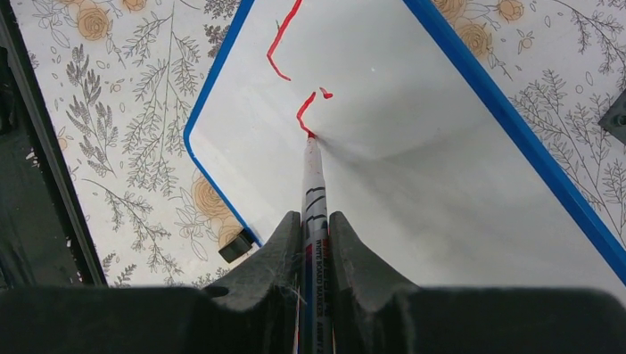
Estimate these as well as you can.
- Would you say the spot at (x=295, y=262) sits under 20 centimetres away from the camera?
- Yes
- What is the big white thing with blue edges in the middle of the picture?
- It looks like a whiteboard with a blue frame.
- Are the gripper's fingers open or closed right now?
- The gripper is closed around a marker.
- What is the depth value of the whiteboard marker seen at (x=314, y=187)?
- It's roughly 16 centimetres from the lens.
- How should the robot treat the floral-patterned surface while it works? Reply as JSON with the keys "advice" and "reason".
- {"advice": "Keep the ink tip off the floral surface and avoid dragging the gripper across it.", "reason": "Its pale background could be stained or scuffed."}
